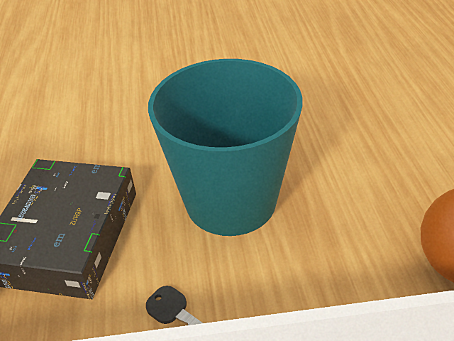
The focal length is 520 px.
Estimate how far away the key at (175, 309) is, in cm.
28.4
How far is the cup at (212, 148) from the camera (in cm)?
32.9
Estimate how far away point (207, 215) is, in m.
0.317
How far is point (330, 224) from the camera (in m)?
0.334
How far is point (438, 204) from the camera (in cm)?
28.4
